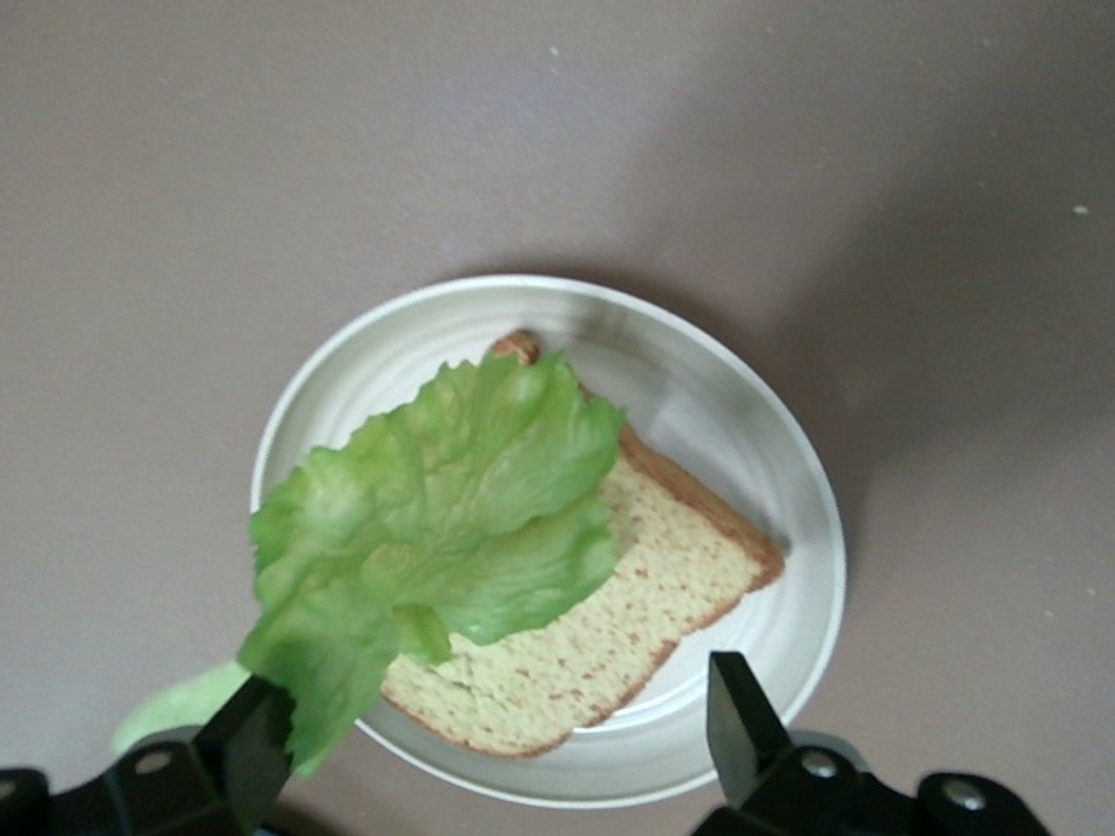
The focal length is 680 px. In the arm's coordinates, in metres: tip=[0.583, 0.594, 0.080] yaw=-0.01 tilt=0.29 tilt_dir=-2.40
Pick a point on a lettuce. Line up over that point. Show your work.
Lettuce: pixel (459, 518)
Going straight down, the gripper lands at: (579, 514)
Offset right in the image ~ -0.008 m
Offset up in the image ~ 0.044 m
Image right, in the arm's axes = (cos(yaw), sin(yaw)) = (cos(-0.01), sin(-0.01)) = (1.000, -0.010)
Image up, in the arm's axes = (-sin(yaw), cos(yaw)) = (0.010, 1.000)
Move = offset right * image right + offset up * image up = -0.008 * (1.000, -0.010) + 0.044 * (0.010, 1.000) = (-0.008, 0.044) m
New position = tip + move = (0.583, 0.594) + (-0.008, 0.044) = (0.575, 0.638) m
Length of the move = sqrt((-0.008)**2 + 0.044**2) = 0.045 m
Lined up to begin with (within 0.02 m)? 0.045 >= 0.02, so no
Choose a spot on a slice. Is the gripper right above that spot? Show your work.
Slice: pixel (513, 697)
Going straight down, the gripper lands at: (579, 514)
Offset right in the image ~ -0.021 m
Offset up in the image ~ -0.065 m
Image right, in the arm's axes = (cos(yaw), sin(yaw)) = (cos(-0.01), sin(-0.01)) = (1.000, -0.010)
Image up, in the arm's axes = (-sin(yaw), cos(yaw)) = (0.010, 1.000)
Move = offset right * image right + offset up * image up = -0.021 * (1.000, -0.010) + (-0.065) * (0.010, 1.000) = (-0.022, -0.065) m
New position = tip + move = (0.583, 0.594) + (-0.022, -0.065) = (0.561, 0.529) m
Length of the move = sqrt((-0.022)**2 + (-0.065)**2) = 0.069 m
Lined up (within 0.02 m)? 0.069 >= 0.02, so no
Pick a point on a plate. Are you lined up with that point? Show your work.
Plate: pixel (699, 404)
Going straight down, the gripper lands at: (579, 514)
Offset right in the image ~ 0.040 m
Offset up in the image ~ 0.045 m
Image right, in the arm's axes = (cos(yaw), sin(yaw)) = (cos(-0.01), sin(-0.01)) = (1.000, -0.010)
Image up, in the arm's axes = (-sin(yaw), cos(yaw)) = (0.010, 1.000)
Move = offset right * image right + offset up * image up = 0.040 * (1.000, -0.010) + 0.045 * (0.010, 1.000) = (0.040, 0.045) m
New position = tip + move = (0.583, 0.594) + (0.040, 0.045) = (0.623, 0.639) m
Length of the move = sqrt(0.040**2 + 0.045**2) = 0.060 m
Lined up (within 0.02 m)? 0.060 >= 0.02, so no
